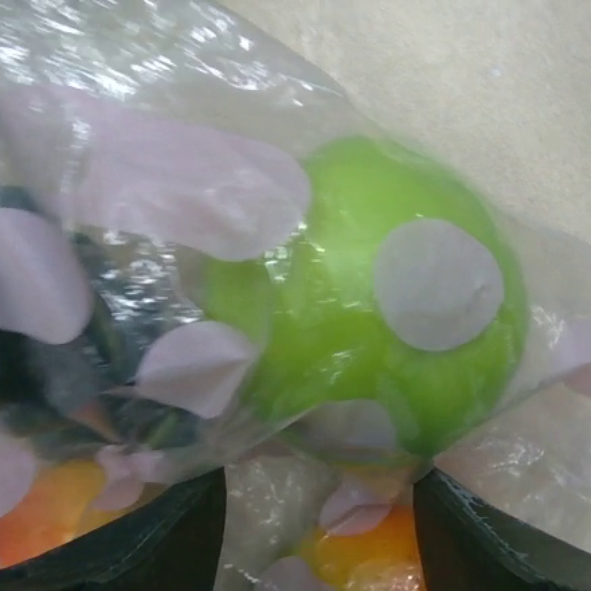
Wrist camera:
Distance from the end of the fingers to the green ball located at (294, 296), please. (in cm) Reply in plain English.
The gap between the jaw tips and the green ball located at (294, 296) is about 6 centimetres.

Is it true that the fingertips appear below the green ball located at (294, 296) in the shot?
Yes.

